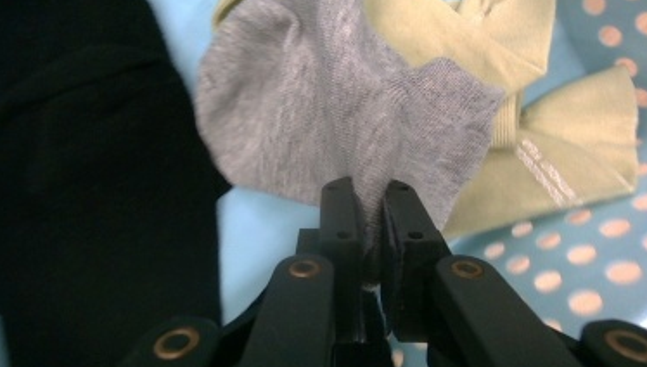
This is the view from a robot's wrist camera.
Operator: What's the distance from my viewpoint to point x=422, y=257? Use metres.
Robot: 0.08 m.
Operator: How far is point x=177, y=14 located from point x=151, y=9? Use metres.
Robot: 0.01 m.
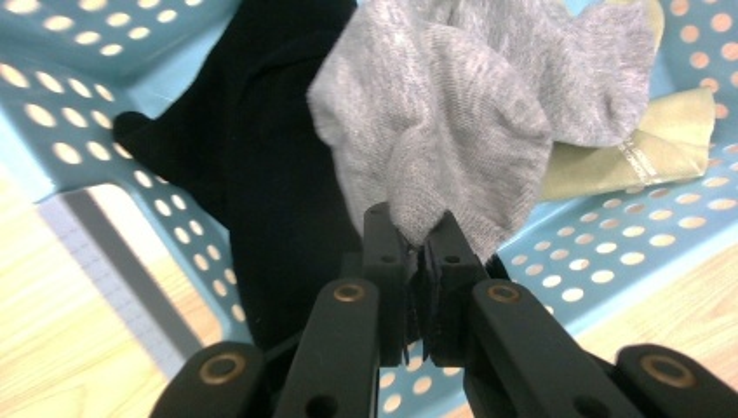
Operator: What's the distance from my viewpoint to point x=601, y=202? Use metres.
Robot: 0.21 m.
Operator: How far is point x=392, y=403 located from point x=72, y=152? Use metres.
Robot: 0.16 m.
